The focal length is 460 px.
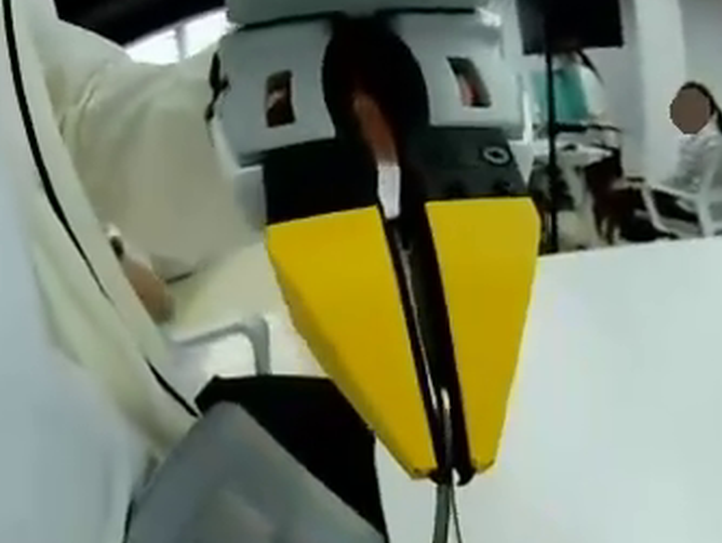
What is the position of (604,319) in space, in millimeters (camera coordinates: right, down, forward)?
(304, 51, 517)

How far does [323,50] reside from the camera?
4.58 inches

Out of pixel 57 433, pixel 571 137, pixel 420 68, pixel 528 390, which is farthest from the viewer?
pixel 571 137

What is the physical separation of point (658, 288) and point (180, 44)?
5040 mm

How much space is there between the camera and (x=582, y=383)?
40.7 cm

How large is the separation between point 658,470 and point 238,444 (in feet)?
1.03

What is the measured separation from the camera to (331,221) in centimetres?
8.9

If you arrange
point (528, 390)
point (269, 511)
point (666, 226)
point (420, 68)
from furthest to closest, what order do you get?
point (666, 226) → point (528, 390) → point (269, 511) → point (420, 68)

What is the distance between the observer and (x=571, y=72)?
1.61 metres

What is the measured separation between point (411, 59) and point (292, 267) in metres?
0.07

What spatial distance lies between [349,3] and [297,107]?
0.142ft

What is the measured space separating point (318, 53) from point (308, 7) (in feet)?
0.06

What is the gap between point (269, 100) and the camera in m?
0.11

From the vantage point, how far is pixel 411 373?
3.15 inches

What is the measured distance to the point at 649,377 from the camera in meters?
0.39

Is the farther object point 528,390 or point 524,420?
point 528,390

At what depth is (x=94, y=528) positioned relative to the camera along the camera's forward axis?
0.15m

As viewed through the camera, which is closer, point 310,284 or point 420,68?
point 310,284

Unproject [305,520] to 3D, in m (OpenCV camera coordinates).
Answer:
(-0.039, 0.150, 0.253)

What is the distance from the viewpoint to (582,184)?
2195 millimetres

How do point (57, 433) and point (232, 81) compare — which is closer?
point (232, 81)

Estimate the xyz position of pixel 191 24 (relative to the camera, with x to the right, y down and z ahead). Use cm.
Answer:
(-188.3, -268.5, 415.1)

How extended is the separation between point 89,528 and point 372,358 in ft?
0.54
